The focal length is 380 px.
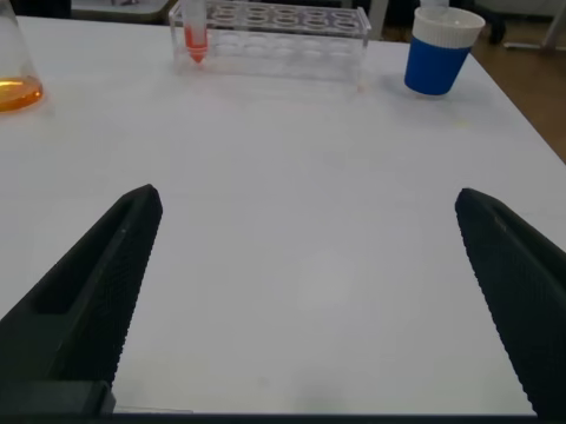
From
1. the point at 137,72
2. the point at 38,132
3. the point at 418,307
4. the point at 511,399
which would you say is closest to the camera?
the point at 511,399

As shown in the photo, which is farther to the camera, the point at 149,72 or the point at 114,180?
the point at 149,72

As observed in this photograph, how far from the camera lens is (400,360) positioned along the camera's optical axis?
9.46 inches

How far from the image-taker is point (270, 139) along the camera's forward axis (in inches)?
15.97

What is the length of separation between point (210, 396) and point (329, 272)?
119mm

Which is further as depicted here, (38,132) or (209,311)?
(38,132)

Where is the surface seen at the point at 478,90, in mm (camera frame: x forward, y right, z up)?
(518, 264, 165)

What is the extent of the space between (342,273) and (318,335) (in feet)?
0.178

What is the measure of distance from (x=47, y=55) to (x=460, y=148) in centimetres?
54.6

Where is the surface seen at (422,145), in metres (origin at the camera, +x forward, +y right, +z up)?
(0.415, 0.151, 0.072)

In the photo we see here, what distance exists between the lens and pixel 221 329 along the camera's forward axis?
24.8 centimetres

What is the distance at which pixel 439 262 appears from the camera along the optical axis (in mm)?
300

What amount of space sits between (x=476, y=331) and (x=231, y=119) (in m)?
0.315

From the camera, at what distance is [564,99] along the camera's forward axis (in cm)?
218.0

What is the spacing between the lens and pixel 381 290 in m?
0.278

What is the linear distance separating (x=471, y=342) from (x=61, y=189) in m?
0.345

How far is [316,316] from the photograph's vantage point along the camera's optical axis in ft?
0.850

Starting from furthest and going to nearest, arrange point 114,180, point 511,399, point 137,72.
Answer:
point 137,72
point 114,180
point 511,399

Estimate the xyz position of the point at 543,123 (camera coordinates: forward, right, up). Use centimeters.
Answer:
(195.8, 133.4, 45.6)

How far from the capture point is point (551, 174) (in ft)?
1.283

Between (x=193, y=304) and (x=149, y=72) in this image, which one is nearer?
(x=193, y=304)

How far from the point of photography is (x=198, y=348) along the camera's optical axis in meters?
0.238

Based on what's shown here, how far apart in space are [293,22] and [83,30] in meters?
0.347
